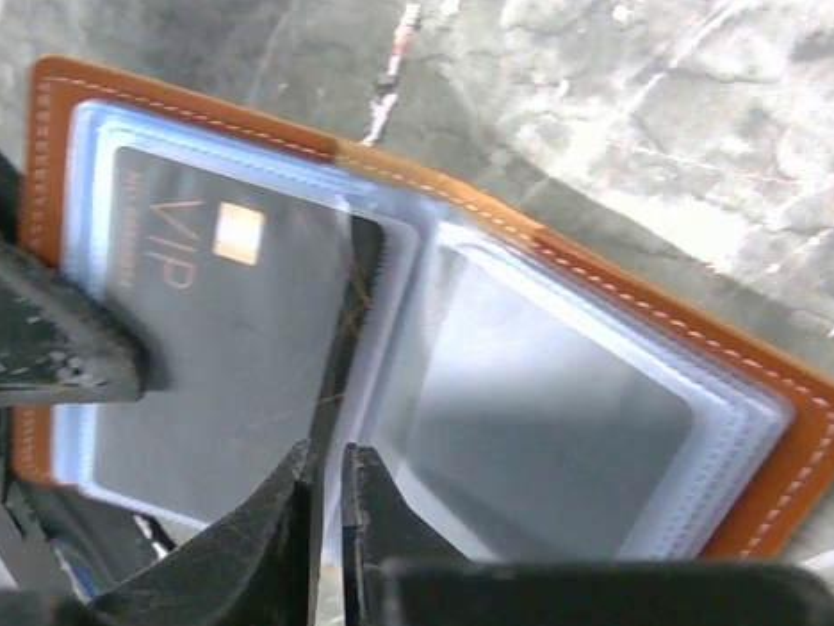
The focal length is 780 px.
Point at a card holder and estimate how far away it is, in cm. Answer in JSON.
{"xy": [756, 428], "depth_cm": 11.3}
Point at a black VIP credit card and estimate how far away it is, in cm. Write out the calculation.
Location: (241, 264)
Edge pixels: (121, 320), (343, 386)
Apparent size = √((343 - 121)² + (386 - 320)²) = 232 px
True size ≈ 4.8 cm
Depth = focal length · true size / apparent size = 780 · 4.8 / 232 = 16.1 cm
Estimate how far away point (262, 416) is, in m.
0.164
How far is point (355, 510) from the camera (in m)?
0.106
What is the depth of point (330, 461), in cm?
16.4
